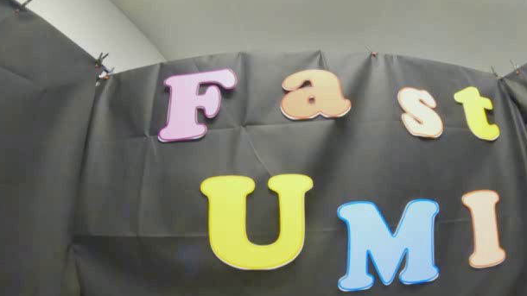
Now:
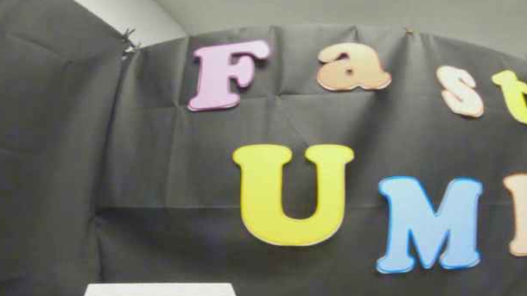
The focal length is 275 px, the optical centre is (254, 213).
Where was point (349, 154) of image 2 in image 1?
[309, 182]
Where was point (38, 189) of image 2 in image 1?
[19, 218]
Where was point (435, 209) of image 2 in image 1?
[393, 230]
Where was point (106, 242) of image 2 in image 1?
[85, 269]
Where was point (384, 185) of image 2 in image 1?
[342, 210]
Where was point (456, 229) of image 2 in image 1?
[414, 247]
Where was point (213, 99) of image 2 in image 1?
[182, 130]
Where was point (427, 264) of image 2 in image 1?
[386, 281]
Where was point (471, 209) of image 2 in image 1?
[428, 228]
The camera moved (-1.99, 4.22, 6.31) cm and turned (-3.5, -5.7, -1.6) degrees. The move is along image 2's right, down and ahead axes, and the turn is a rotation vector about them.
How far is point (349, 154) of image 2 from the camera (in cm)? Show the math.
Match in image 1: (309, 182)
Lens distortion: too large to triangulate
Depth: about 79.6 cm
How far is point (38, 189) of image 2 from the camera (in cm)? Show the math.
Match in image 1: (19, 218)
Lens distortion: too large to triangulate
Depth: about 65.8 cm
